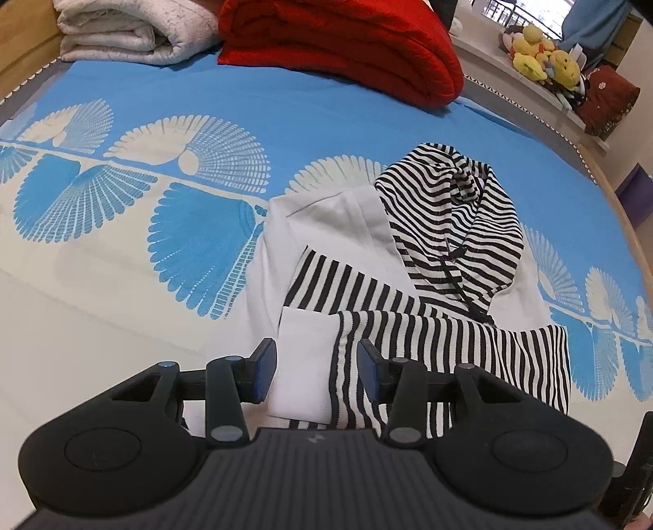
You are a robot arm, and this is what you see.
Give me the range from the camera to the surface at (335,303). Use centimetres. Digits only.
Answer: 30.8
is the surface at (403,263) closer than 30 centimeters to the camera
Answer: No.
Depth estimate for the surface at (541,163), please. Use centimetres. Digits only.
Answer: 66.2
